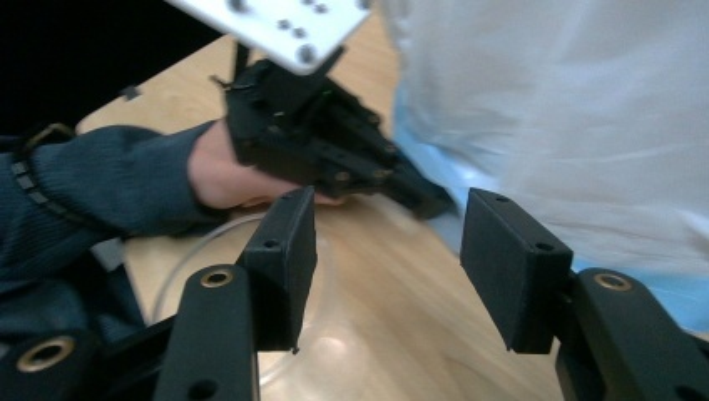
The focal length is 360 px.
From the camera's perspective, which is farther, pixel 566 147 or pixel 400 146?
pixel 400 146

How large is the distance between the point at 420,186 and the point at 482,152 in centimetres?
4.8

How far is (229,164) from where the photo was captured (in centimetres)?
23.3

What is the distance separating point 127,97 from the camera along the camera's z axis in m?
0.528

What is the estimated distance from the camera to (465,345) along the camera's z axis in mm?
186

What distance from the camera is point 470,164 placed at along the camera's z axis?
189mm

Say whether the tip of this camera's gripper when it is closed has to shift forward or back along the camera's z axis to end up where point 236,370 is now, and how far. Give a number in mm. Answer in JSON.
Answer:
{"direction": "back", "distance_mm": 63}

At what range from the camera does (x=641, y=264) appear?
12.3 centimetres

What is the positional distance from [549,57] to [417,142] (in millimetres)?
113

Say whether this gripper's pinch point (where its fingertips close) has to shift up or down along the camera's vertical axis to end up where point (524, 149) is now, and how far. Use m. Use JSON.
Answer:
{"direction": "up", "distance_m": 0.024}

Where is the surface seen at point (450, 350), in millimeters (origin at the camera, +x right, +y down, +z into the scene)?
(50, 77, 187)

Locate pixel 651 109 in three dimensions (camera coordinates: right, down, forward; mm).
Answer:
(78, -24, 94)

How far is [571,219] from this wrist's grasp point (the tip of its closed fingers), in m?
0.071

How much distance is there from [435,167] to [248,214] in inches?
6.36

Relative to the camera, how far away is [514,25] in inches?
4.22

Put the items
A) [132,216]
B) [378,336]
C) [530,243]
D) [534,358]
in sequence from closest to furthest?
1. [530,243]
2. [534,358]
3. [378,336]
4. [132,216]

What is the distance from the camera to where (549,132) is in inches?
4.54

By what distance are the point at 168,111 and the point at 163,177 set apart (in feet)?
0.816

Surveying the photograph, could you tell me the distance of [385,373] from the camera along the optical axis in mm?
188

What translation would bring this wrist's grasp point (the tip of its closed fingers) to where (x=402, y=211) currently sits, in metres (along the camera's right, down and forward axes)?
(0.025, 0.001, 0.141)

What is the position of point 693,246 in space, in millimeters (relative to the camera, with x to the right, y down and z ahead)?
(103, 14, 110)

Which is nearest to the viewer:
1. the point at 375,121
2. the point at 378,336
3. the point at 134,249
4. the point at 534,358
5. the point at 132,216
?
the point at 534,358

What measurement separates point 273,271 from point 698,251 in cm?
12.6

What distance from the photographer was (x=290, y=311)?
75mm

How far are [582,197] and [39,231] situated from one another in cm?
34.7

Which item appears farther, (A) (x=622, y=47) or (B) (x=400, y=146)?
(B) (x=400, y=146)
